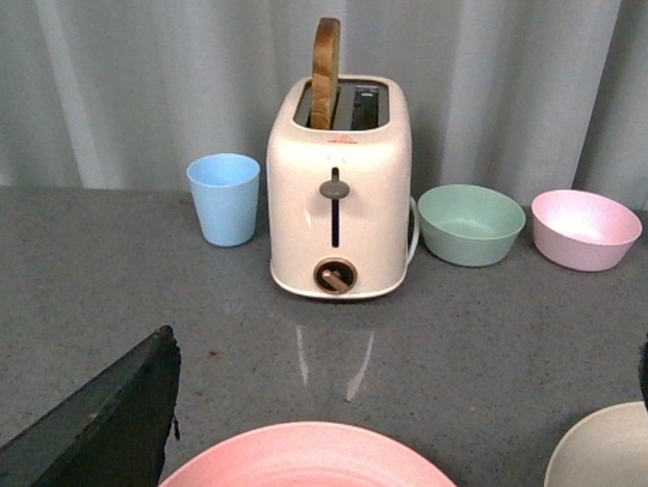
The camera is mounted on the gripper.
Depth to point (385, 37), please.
64.8 cm
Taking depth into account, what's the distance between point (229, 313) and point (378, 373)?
15.6 cm
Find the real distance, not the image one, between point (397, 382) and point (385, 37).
40.1 cm
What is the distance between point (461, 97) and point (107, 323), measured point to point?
44.7 cm
